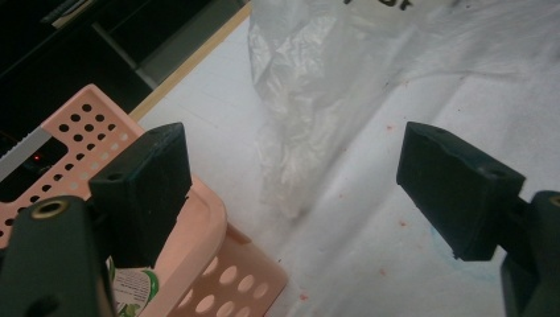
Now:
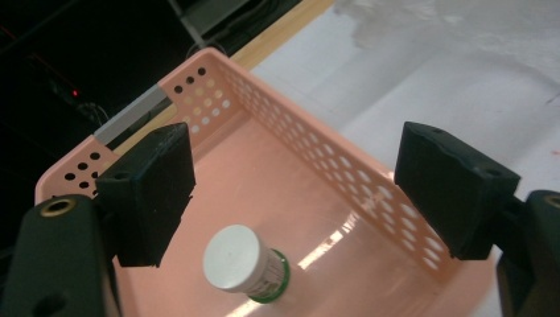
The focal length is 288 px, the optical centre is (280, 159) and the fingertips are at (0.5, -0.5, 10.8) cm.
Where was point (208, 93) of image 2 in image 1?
[98, 128]
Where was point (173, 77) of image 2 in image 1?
[56, 115]
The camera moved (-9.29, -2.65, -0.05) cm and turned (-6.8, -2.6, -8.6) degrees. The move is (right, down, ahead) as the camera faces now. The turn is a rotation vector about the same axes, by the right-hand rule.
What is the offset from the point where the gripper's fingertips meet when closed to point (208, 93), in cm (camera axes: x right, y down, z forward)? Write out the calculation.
Match in image 1: (98, 128)
Lens distortion: small
Corrected for the turn = (98, 128) rotated by (6.8, 2.6, 8.6) degrees = (121, 68)
Shift in x = 121 − 208 = -87 px
Pixels from centre = 121 − 280 = -159 px
Depth = (focal length × move right − pixels from centre × move ahead) ÷ shift = (288 × (-9.29) − (-159) × (-0.05)) ÷ (-87) = (-2675.52 − 7.95) ÷ (-87) = -2683.47 ÷ (-87) = 30.8 cm
Right of the camera = (x − centre x) × depth ÷ focal length = (208 − 280) × 30.8 ÷ 288 = -7.7 cm
Down from the camera = (y − centre y) × depth ÷ focal length = (93 − 159) × 30.8 ÷ 288 = -7.1 cm
From the fingertips = (right, down, depth) − fingertips = (-7.7, -7.1, 30.8) − (0.5, -0.5, 10.8) = (-8.2, -6.6, 20.0) cm
Between the fingers? no
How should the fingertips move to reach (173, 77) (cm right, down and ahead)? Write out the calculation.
Match in image 1: (56, 115)
Lens distortion: small
Corrected for the turn = (56, 115) rotated by (6.8, 2.6, 8.6) degrees = (81, 49)
Shift in x = 81 − 173 = -92 px
Pixels from centre = 81 − 280 = -199 px
Depth = (focal length × move right − pixels from centre × move ahead) ÷ shift = (288 × (-9.29) − (-199) × (-0.05)) ÷ (-92) = (-2675.52 − 9.95) ÷ (-92) = -2685.47 ÷ (-92) = 29.2 cm
Right of the camera = (x − centre x) × depth ÷ focal length = (173 − 280) × 29.2 ÷ 288 = -10.8 cm
Down from the camera = (y − centre y) × depth ÷ focal length = (77 − 159) × 29.2 ÷ 288 = -8.3 cm
From the fingertips = (right, down, depth) − fingertips = (-10.8, -8.3, 29.2) − (0.5, -0.5, 10.8) = (-11.3, -7.8, 18.4) cm
Between the fingers? no
